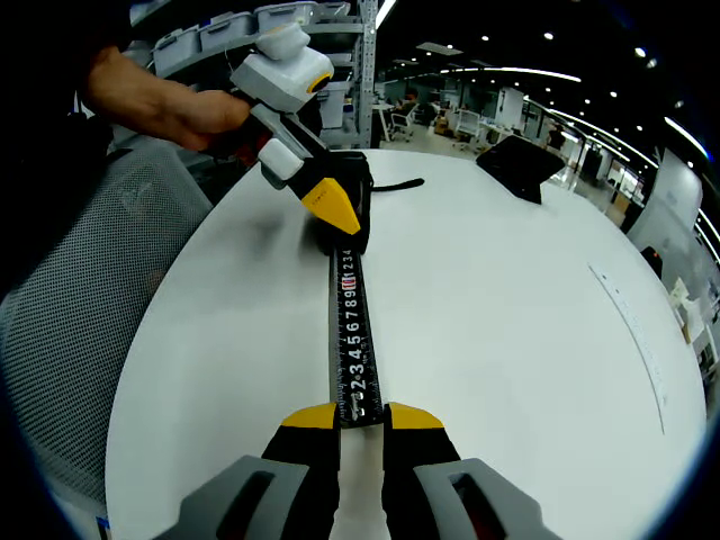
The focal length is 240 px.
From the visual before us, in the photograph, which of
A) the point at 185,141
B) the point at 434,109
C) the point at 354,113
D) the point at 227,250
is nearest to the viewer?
the point at 185,141

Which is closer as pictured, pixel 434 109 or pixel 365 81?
pixel 365 81

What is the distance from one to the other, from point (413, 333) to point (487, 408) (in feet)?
0.252

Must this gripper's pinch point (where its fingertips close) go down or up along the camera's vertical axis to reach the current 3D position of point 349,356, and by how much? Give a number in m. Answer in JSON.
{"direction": "up", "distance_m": 0.022}

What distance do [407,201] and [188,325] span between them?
11.77 inches

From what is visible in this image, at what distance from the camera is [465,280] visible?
0.682 ft

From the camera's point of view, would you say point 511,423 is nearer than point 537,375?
Yes

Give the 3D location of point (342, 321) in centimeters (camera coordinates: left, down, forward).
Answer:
(1.3, 2.2, 15.2)

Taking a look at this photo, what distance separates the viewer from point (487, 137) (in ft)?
11.091

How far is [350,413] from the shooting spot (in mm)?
107

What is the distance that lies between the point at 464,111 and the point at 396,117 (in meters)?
1.394

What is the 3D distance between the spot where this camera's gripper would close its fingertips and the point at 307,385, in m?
0.041

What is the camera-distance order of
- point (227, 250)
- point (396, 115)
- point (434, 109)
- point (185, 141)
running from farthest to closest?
point (434, 109), point (396, 115), point (227, 250), point (185, 141)

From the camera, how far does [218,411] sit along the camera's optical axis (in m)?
0.117

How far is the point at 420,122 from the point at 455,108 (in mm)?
888

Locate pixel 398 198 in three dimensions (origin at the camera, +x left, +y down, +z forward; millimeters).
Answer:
(-50, -124, 317)

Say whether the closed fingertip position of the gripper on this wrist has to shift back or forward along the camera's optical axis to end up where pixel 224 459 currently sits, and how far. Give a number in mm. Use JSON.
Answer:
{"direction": "back", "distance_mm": 30}

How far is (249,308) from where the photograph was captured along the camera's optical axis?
176 mm

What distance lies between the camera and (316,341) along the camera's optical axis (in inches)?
6.30

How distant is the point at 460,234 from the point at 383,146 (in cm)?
355.4

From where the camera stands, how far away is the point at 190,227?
0.280 meters

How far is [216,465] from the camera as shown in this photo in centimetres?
9.2

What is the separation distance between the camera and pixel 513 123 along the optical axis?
3.472 meters

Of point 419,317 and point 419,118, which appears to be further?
point 419,118

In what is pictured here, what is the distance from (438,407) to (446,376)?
0.076 feet

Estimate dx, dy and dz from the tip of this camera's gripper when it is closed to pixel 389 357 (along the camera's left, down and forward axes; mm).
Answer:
(-14, -15, 28)

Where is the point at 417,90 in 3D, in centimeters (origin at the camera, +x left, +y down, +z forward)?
(-118.3, -426.2, 378.0)
